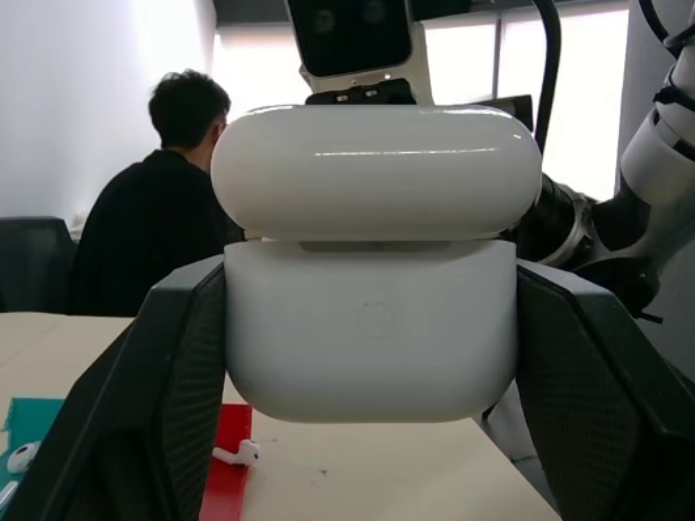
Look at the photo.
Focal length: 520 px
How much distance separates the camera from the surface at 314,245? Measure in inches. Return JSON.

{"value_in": 3.5}

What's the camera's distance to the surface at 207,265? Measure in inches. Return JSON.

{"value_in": 3.6}

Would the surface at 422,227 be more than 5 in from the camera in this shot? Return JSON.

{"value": false}

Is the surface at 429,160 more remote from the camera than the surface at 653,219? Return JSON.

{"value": false}

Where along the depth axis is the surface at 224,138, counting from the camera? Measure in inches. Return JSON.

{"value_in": 3.3}

